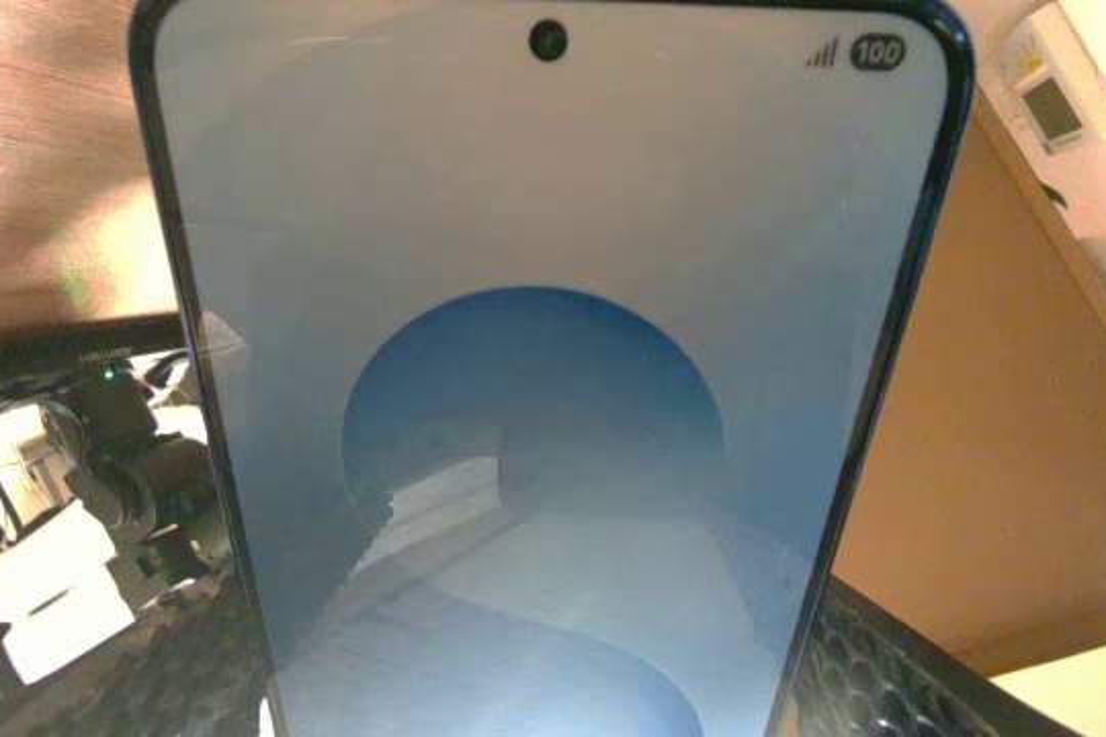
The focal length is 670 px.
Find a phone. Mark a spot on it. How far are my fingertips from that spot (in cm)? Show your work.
Where the fingertips would meet: pixel (535, 605), depth ~ 9.5 cm
Phone: pixel (551, 218), depth ~ 6.4 cm
Forward = object depth - fingertip depth = 6.4 - 9.5 = -3.1 cm
Right of the fingertips ~ 0.2 cm
Down from the fingertips ~ -4.8 cm
Total distance = sqrt(forward**2 + right**2 + down**2) = sqrt((-3.1)**2 + 0.2**2 + (-4.8)**2) = 5.7 cm
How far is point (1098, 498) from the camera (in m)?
0.76
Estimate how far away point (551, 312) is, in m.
0.07
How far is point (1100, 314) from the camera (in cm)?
74.3
